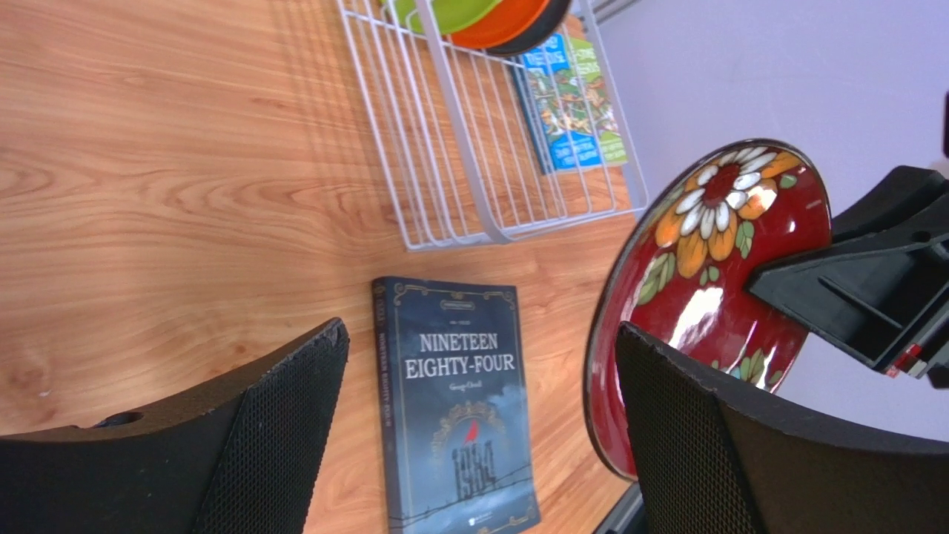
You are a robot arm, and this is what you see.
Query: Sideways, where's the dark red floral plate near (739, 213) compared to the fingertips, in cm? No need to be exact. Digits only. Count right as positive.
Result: +11
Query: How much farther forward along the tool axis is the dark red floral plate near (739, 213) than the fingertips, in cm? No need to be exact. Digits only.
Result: 7
